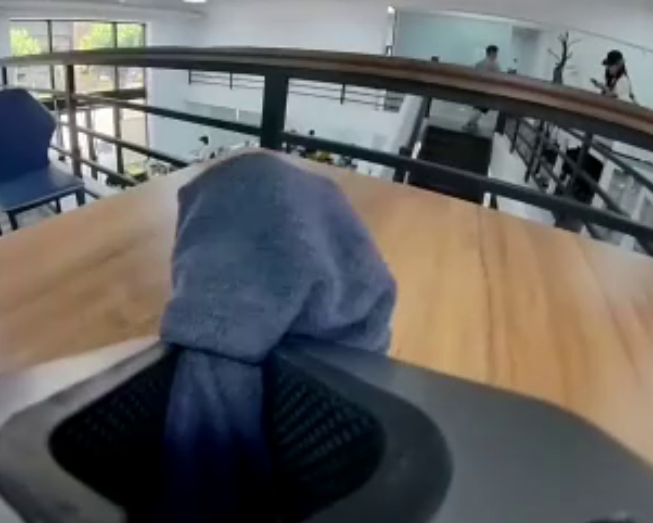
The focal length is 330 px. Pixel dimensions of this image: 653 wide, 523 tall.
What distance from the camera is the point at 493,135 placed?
5.577 metres

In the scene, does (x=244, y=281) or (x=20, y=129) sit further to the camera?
(x=20, y=129)

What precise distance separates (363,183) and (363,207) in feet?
0.347

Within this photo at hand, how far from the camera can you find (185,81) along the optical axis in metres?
6.397

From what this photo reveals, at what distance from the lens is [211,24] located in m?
5.555

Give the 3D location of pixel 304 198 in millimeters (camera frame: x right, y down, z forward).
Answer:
(-7, -20, 107)

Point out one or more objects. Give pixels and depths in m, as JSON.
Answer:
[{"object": "bunched blue cloth", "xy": [272, 244], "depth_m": 0.100}]

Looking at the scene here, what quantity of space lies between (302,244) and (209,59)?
0.939 m

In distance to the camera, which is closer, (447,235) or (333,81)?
(447,235)

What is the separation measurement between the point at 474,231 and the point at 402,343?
28.9cm

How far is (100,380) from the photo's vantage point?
0.069 metres

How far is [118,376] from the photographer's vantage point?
0.238 feet

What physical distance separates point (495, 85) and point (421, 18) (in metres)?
6.226

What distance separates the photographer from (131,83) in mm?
5674

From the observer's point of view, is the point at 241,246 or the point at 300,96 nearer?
the point at 241,246

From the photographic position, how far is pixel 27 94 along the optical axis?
893 millimetres

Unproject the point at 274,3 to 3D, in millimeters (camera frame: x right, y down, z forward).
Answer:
(-753, -4986, 5061)

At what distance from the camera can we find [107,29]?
14.713 feet
